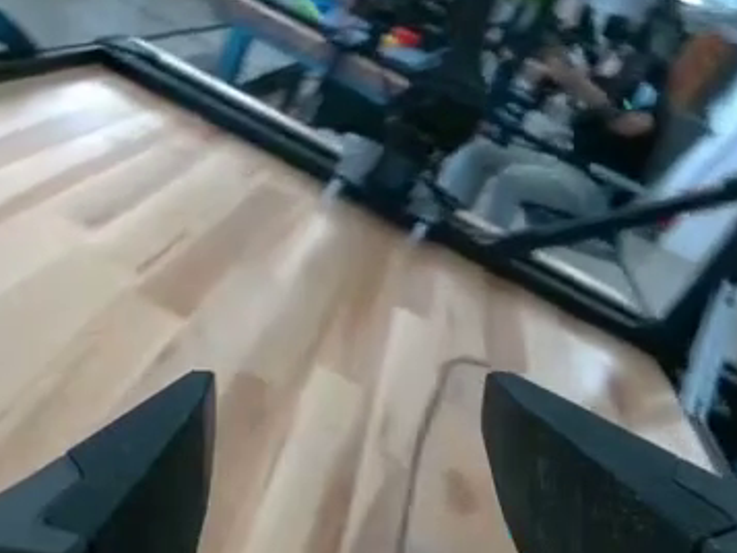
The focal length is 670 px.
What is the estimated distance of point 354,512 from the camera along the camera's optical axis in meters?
0.350

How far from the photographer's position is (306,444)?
0.375 m

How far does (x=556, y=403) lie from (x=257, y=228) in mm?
506

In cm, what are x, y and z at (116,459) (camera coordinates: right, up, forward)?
(-2.8, -2.0, 7.1)

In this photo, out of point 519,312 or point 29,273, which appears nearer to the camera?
point 29,273

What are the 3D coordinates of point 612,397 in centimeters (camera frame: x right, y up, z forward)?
(22.3, -11.2, 64.3)

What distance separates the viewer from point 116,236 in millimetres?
460

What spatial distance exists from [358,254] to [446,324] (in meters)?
0.108

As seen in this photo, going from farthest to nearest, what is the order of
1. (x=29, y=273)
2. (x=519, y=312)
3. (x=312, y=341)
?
1. (x=519, y=312)
2. (x=312, y=341)
3. (x=29, y=273)

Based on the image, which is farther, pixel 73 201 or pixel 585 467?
pixel 73 201

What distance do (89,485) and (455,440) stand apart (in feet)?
1.339

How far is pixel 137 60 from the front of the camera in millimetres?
766

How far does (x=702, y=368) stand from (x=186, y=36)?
12.712 ft

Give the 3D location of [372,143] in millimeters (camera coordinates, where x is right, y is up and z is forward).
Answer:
(3, 151, 771)

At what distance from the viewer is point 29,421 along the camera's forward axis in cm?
29.2

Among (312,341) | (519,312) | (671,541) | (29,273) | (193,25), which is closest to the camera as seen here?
(671,541)

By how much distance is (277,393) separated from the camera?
40.2cm

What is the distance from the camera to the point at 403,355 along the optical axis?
1.697 ft

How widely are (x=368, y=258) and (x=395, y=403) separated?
218mm

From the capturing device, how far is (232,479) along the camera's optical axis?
1.070 ft

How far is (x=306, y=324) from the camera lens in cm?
48.5

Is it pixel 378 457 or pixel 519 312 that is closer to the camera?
pixel 378 457

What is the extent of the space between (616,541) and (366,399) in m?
0.374
